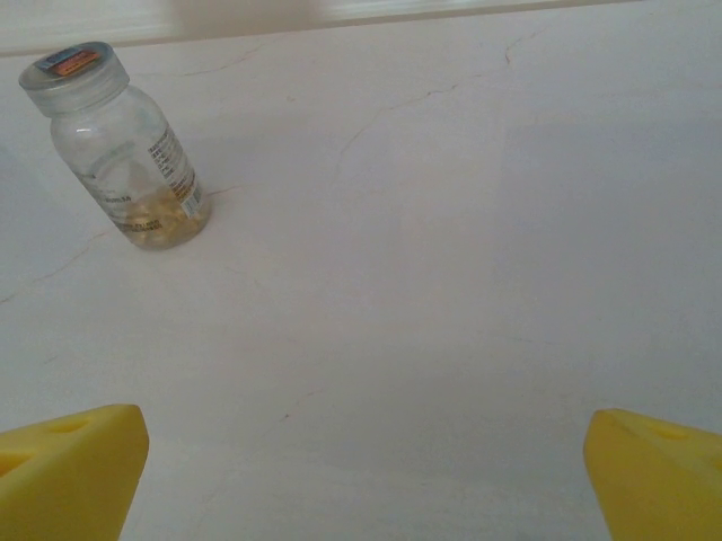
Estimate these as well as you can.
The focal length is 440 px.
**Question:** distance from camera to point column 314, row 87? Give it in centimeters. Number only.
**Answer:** 33.2

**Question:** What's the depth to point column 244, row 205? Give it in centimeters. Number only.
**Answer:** 25.8

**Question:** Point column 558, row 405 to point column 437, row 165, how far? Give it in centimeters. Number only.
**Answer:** 14.7

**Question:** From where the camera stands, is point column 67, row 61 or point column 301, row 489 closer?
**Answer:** point column 301, row 489

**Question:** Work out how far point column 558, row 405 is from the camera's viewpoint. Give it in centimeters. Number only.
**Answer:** 16.1

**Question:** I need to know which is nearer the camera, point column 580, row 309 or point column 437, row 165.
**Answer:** point column 580, row 309

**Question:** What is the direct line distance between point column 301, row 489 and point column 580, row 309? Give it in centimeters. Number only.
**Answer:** 13.1

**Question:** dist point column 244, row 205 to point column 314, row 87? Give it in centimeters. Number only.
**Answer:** 12.9

